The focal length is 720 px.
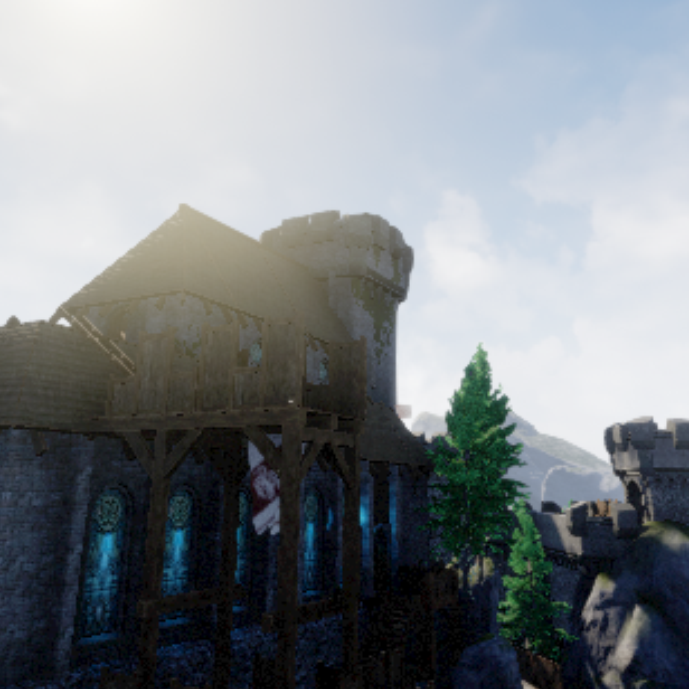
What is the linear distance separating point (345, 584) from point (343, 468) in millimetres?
2788

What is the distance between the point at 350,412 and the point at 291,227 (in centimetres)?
2632

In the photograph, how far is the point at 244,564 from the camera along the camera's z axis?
2622 centimetres

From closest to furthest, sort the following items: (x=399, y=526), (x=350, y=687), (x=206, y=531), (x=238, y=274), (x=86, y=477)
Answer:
(x=350, y=687) < (x=86, y=477) < (x=206, y=531) < (x=238, y=274) < (x=399, y=526)

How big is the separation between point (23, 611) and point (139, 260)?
1667 centimetres

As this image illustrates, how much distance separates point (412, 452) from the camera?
39617 mm

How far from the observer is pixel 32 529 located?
18.5m

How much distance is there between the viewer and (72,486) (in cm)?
1937

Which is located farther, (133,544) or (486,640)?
(486,640)

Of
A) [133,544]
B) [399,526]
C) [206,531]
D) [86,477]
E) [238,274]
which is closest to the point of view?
[86,477]

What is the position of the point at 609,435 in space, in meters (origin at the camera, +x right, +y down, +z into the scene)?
(20.69, 6.82, 57.58)

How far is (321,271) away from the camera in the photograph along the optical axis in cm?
4291

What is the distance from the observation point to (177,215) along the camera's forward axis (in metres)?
33.1

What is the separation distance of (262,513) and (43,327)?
8262 millimetres

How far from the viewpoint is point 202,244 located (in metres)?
32.4

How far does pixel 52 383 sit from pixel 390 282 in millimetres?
28278

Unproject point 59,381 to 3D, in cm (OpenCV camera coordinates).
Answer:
(-788, 94, 1988)

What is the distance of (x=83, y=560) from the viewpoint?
1979 centimetres

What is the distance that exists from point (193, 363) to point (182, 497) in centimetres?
510

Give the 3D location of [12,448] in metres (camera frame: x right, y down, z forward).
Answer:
(-8.28, 2.50, 18.13)

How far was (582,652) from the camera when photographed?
161ft

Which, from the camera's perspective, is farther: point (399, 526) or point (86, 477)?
point (399, 526)

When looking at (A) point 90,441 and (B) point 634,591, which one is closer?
(A) point 90,441
